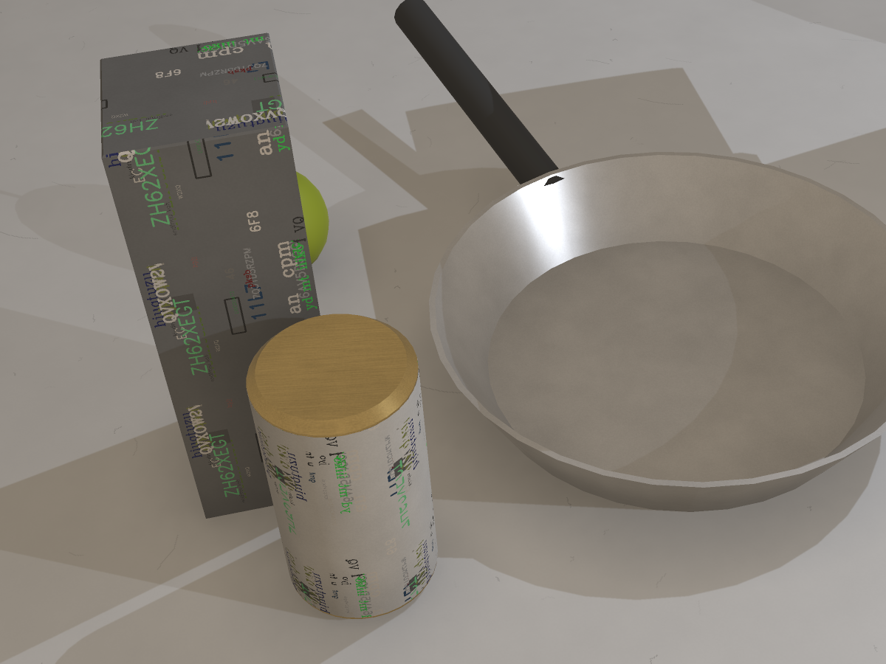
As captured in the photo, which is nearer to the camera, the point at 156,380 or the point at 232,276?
the point at 232,276

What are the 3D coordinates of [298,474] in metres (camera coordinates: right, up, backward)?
(-0.055, -0.054, -0.496)

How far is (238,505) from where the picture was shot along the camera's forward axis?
60.3 cm

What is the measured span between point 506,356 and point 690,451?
10.9 centimetres

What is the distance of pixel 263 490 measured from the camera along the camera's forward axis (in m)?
0.600

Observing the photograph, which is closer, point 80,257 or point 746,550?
point 746,550

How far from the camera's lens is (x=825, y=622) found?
21.41 inches

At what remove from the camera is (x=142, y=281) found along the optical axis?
19.98 inches

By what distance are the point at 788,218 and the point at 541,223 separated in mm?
131

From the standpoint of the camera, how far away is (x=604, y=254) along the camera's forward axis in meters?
0.721

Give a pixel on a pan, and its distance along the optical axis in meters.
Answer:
[659, 313], 0.683 meters

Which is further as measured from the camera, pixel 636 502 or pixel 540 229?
pixel 540 229

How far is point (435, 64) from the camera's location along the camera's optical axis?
2.541ft

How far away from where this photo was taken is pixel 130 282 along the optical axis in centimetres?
73.5

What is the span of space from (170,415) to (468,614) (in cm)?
19.3

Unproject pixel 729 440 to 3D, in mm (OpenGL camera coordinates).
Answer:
(134, -51, -615)

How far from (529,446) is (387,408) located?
105 millimetres

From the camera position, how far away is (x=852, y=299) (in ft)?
2.194
